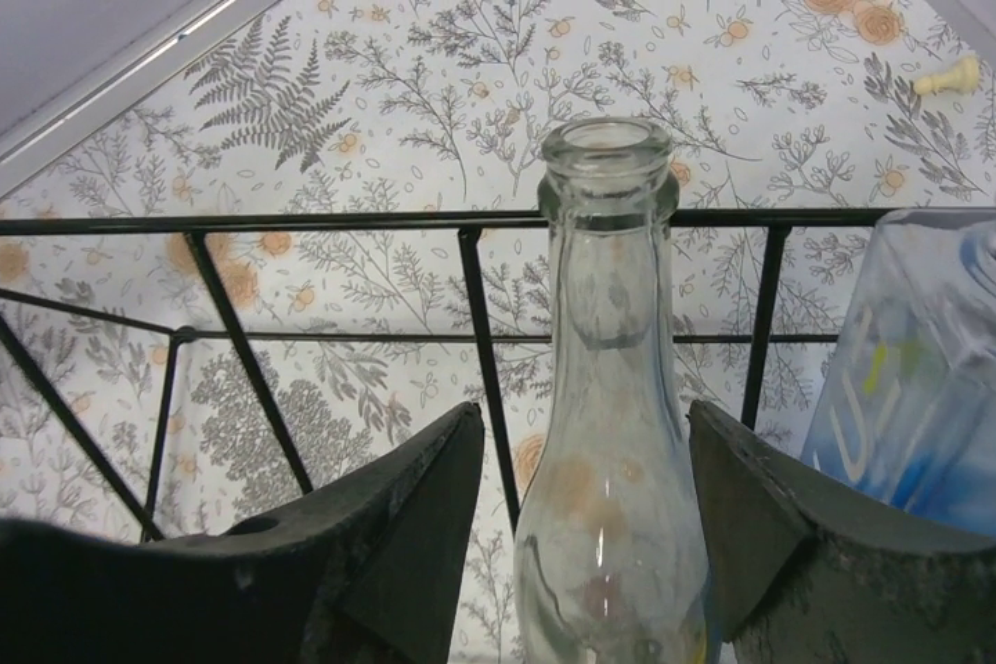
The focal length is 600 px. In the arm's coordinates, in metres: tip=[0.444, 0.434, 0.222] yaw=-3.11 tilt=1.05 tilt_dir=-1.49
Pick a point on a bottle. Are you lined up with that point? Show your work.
Bottle: at (991, 421)
Going straight down, the gripper lands at: (620, 431)
Gap right in the image ≈ 0.086 m
Gap up in the image ≈ -0.004 m
Image right, in the arm's axes = (cos(yaw), sin(yaw)) = (cos(-3.11), sin(-3.11)) = (-1.000, -0.032)
Image up, in the arm's axes = (-sin(yaw), cos(yaw)) = (0.032, -1.000)
Move = gap right × image right + gap up × image up = 0.086 × (-1.000, -0.032) + (-0.004) × (0.032, -1.000) = (-0.086, 0.001) m
Goal = tip + move = (0.444, 0.434) + (-0.086, 0.001) = (0.358, 0.435) m
Distance to move = √((-0.086)² + 0.001²) = 0.086 m
Lined up (within 0.02 m)? 0.086 ≥ 0.02, so no
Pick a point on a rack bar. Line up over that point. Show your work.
Rack bar: at (197, 238)
Going straight down, the gripper lands at: (620, 431)
Gap right in the image ≈ -0.116 m
Gap up in the image ≈ 0.054 m
Image right, in the arm's axes = (cos(yaw), sin(yaw)) = (cos(-3.11), sin(-3.11)) = (-1.000, -0.032)
Image up, in the arm's axes = (-sin(yaw), cos(yaw)) = (0.032, -1.000)
Move = gap right × image right + gap up × image up = -0.116 × (-1.000, -0.032) + 0.054 × (0.032, -1.000) = (0.118, -0.050) m
Goal = tip + move = (0.444, 0.434) + (0.118, -0.050) = (0.562, 0.384) m
Distance to move = √(0.118² + (-0.050)²) = 0.128 m
Already lined up (within 0.02 m)? 0.128 ≥ 0.02, so no
